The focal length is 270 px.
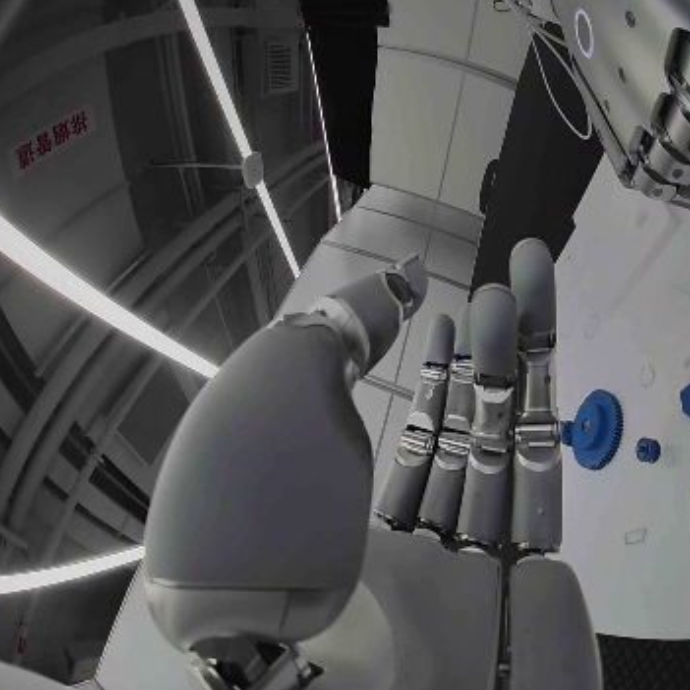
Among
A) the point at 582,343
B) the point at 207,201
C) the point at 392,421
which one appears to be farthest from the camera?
the point at 207,201

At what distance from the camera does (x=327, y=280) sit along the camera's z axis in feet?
5.993

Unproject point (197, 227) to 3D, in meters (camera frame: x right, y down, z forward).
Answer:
(-1.240, -0.810, 2.003)

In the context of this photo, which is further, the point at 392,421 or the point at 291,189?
the point at 291,189

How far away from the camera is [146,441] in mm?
1853

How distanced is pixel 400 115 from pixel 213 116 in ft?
6.088

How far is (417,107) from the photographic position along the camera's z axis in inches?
57.81

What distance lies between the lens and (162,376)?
6.502ft

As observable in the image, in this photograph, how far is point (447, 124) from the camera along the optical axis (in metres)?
1.481

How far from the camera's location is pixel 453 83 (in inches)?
49.66

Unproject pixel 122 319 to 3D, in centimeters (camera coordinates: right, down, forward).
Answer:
(-121.4, -13.7, 117.9)

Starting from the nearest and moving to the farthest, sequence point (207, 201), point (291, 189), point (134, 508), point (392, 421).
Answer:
point (392, 421)
point (134, 508)
point (207, 201)
point (291, 189)

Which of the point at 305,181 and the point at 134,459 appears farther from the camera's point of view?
the point at 305,181

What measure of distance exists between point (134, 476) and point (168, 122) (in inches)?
99.88

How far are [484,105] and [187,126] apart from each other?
239.6 centimetres

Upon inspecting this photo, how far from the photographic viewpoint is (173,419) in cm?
211.4

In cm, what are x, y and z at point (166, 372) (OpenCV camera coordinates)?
(-154.7, 16.0, 201.6)

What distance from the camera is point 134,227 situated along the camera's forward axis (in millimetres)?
1705

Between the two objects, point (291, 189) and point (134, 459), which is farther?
point (291, 189)

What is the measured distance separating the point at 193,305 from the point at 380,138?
1783 mm

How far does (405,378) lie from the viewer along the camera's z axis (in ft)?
4.536

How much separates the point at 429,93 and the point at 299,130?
8.798 feet

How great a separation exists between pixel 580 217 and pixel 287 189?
356.5 cm
